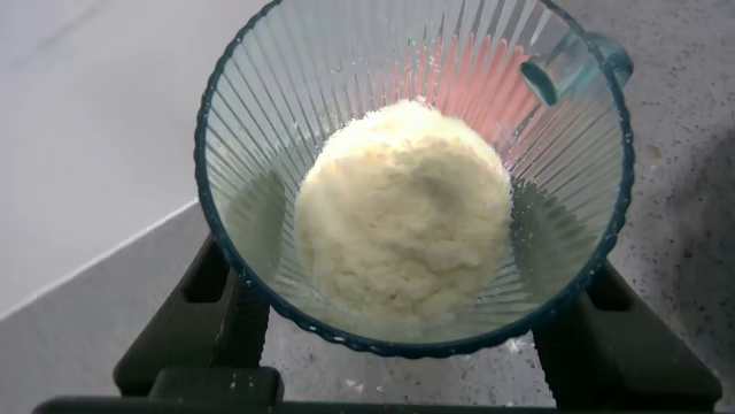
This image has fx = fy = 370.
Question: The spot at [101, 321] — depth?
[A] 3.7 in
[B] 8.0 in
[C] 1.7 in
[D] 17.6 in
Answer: D

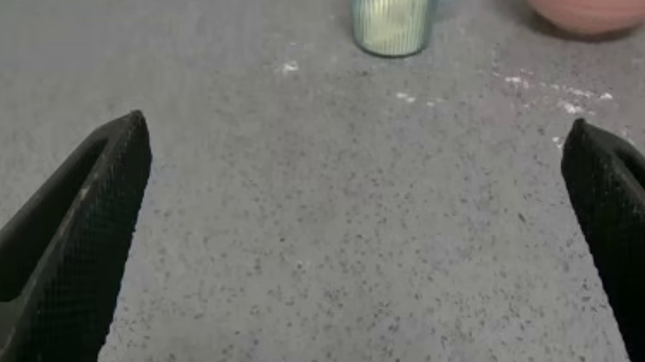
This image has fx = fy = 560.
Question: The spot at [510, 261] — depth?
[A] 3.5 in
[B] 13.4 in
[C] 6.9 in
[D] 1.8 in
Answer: B

